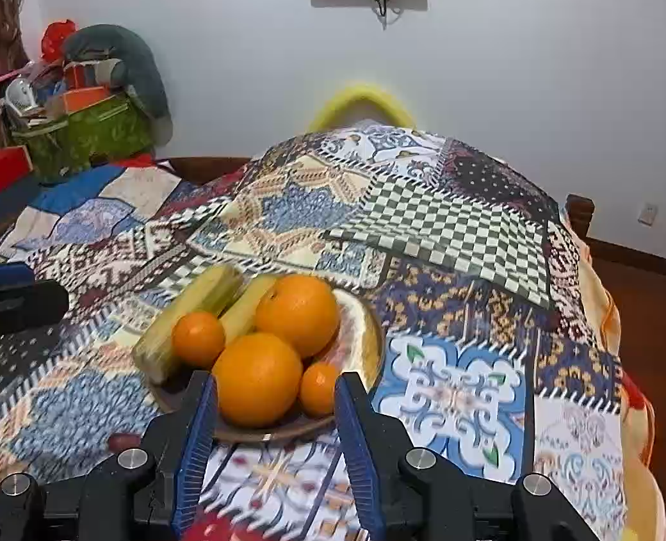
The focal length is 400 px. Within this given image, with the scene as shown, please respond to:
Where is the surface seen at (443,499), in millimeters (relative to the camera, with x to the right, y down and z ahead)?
(23, 43, 66)

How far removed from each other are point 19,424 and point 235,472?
0.602 ft

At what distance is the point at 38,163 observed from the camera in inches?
52.97

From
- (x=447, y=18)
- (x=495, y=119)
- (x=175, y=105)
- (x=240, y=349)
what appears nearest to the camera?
(x=240, y=349)

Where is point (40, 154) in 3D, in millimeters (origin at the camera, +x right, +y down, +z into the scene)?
(-1237, -528, 1317)

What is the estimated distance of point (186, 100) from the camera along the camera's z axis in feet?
5.053

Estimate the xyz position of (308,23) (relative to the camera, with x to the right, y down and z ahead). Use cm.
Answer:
(-5.6, -90.2, 124.7)

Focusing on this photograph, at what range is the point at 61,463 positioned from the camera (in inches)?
7.96

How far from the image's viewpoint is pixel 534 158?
1324 millimetres

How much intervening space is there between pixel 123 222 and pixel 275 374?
0.812 metres

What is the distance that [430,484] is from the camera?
7.0 centimetres

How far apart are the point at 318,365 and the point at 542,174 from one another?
1.442 metres

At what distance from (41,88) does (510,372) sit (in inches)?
78.24

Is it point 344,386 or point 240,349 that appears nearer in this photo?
point 344,386

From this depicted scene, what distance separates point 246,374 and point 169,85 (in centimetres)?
167.7

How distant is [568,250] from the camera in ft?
1.670

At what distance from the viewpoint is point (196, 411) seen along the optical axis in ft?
0.299

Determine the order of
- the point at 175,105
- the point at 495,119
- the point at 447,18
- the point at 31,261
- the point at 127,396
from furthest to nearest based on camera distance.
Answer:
the point at 175,105 > the point at 495,119 > the point at 447,18 > the point at 31,261 > the point at 127,396

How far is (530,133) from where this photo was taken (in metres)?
1.273

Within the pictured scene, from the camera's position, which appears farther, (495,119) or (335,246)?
(495,119)

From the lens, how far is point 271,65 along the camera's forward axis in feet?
4.517

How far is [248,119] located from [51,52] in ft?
3.690
